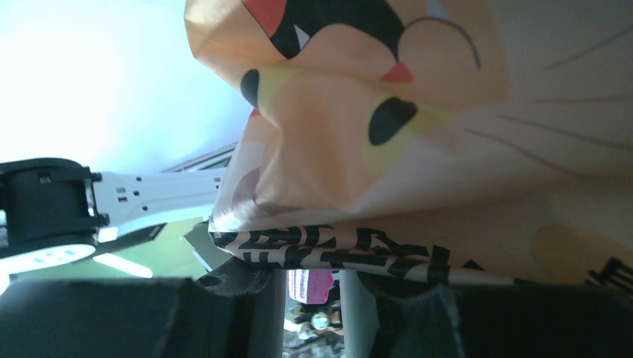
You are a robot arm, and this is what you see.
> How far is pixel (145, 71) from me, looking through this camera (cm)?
60.3 centimetres
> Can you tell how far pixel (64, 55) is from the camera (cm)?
53.2 centimetres
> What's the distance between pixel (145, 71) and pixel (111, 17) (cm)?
11.0 centimetres
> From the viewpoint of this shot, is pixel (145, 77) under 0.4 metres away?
no
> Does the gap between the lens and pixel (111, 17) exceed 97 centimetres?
no
